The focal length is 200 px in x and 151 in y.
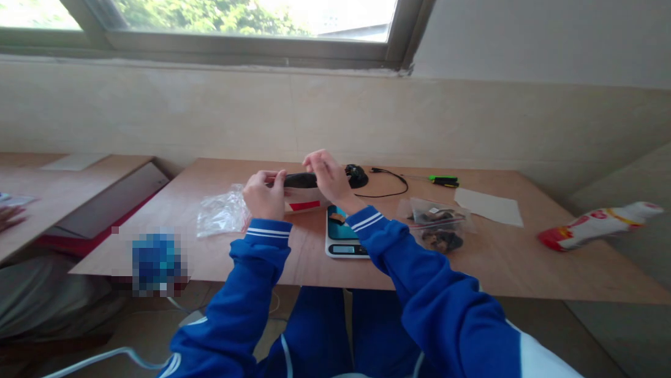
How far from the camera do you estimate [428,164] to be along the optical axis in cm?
74.7

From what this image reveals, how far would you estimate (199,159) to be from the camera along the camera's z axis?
72.1 cm

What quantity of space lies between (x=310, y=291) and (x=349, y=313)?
120 mm

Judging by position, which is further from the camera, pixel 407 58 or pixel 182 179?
pixel 182 179

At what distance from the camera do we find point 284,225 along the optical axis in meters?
0.31

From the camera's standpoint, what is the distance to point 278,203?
0.31 m

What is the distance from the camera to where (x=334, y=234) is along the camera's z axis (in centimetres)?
47.5

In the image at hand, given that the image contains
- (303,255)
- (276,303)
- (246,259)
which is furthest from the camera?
(276,303)

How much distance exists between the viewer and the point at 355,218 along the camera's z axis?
1.018 ft

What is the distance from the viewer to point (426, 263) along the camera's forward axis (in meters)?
0.27

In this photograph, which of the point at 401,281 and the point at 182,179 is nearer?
the point at 401,281

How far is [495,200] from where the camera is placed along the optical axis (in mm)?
631

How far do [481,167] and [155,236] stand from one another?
3.309ft

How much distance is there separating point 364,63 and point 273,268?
609 mm

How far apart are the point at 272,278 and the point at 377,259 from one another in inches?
6.30

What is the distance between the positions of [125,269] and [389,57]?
87.8 cm

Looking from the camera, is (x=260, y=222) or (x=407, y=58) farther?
(x=407, y=58)

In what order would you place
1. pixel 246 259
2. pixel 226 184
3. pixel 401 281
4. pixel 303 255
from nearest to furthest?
pixel 246 259 < pixel 401 281 < pixel 303 255 < pixel 226 184

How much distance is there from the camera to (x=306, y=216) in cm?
52.4

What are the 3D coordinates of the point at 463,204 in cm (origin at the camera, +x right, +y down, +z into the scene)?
(38.6, 6.0, 60.7)

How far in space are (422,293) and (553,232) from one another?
1.523 ft

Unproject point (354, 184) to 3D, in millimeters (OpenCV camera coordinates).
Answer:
(61, -18, 657)

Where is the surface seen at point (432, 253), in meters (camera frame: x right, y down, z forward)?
(0.135, 0.120, 0.283)
